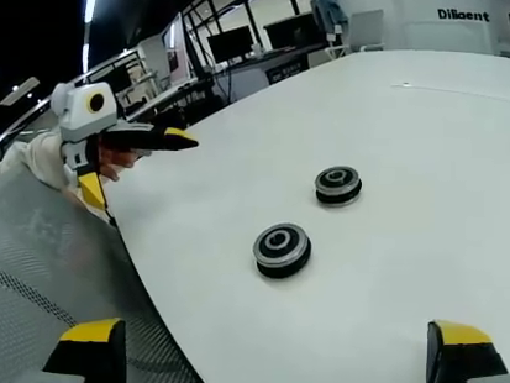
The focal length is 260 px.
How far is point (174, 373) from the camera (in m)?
0.144
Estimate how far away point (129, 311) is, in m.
0.196
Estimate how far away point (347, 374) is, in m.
0.114
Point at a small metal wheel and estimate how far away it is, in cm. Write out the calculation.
Location: (283, 247)
Opposite edges: (257, 263), (308, 237)
Size in the image = sqrt((308 - 257)^2 + (263 - 237)^2) = 57 px
Real size ≈ 4.2 cm
Distance from the camera = focal length * real size / size in the image = 260 * 4.2 / 57 = 19.2 cm
